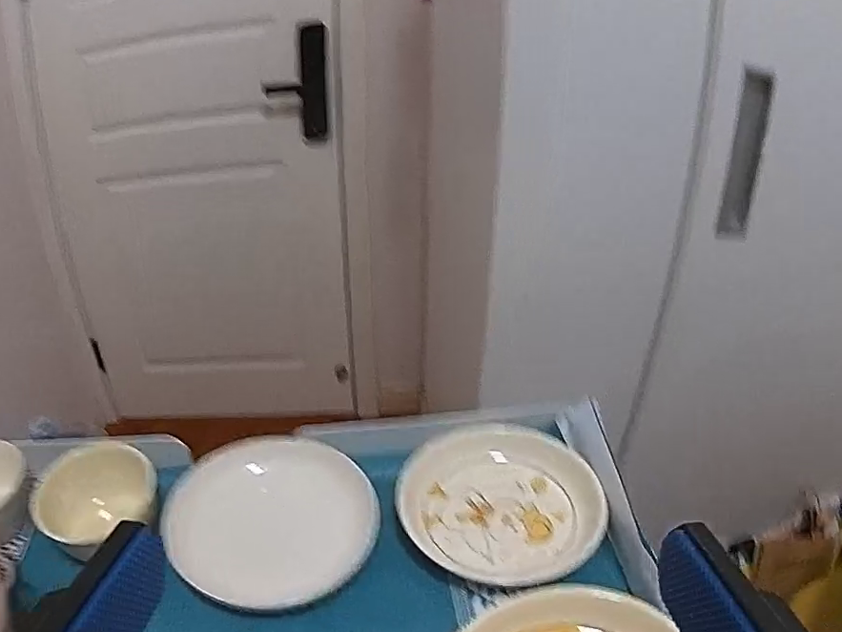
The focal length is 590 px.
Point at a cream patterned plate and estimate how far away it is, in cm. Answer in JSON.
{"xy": [499, 504], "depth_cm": 51.7}
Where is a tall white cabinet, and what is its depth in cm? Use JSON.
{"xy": [740, 93], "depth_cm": 50.8}
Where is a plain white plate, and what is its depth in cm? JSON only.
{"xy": [270, 534], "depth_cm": 48.5}
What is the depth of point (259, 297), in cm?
156.4
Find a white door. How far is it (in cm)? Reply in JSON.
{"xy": [206, 93], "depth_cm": 122.4}
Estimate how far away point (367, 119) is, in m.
1.292
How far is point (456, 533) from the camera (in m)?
0.493
